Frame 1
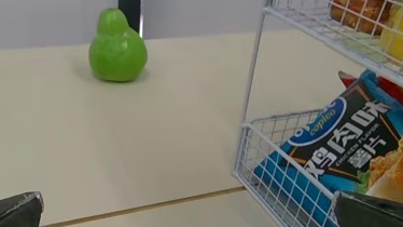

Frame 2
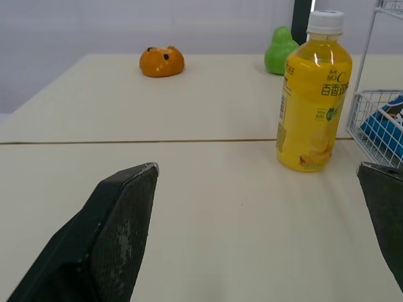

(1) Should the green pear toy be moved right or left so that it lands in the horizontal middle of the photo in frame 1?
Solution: right
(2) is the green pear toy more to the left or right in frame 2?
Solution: right
